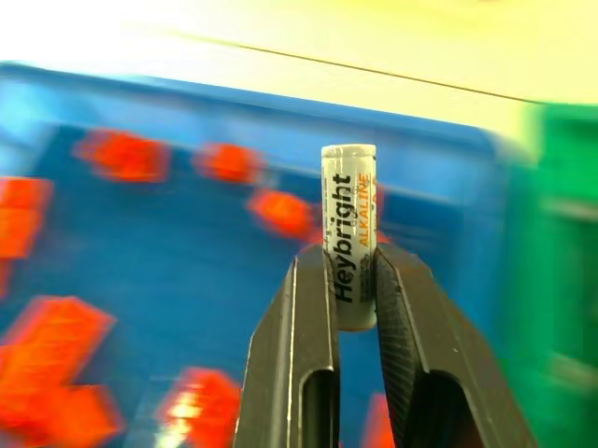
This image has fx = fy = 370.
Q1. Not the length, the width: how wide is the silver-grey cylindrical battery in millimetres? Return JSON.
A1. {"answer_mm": 13}

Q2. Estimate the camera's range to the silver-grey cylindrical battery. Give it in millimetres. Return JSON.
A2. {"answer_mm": 85}

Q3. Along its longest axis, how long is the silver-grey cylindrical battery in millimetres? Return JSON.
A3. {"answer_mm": 45}

